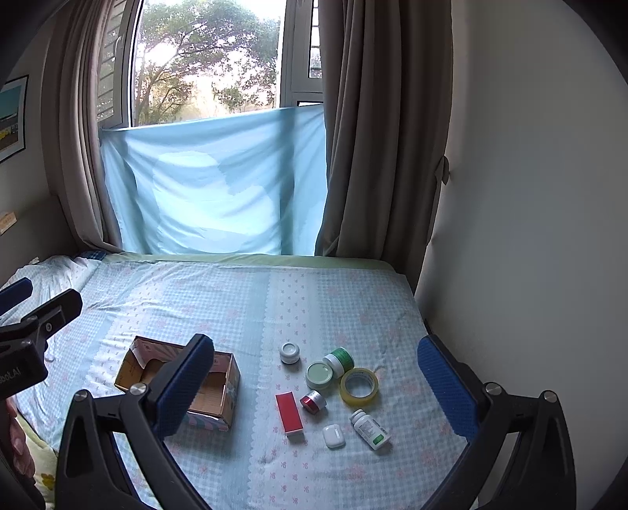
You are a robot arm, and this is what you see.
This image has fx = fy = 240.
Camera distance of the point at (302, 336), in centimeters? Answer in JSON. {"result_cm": 70.8}
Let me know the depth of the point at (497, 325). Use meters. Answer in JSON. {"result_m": 0.531}
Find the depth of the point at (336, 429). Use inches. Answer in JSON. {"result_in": 18.3}
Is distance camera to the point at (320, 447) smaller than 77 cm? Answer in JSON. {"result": true}
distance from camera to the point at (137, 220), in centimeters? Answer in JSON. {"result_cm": 115.1}
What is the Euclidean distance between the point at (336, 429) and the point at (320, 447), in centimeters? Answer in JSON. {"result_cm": 6.0}
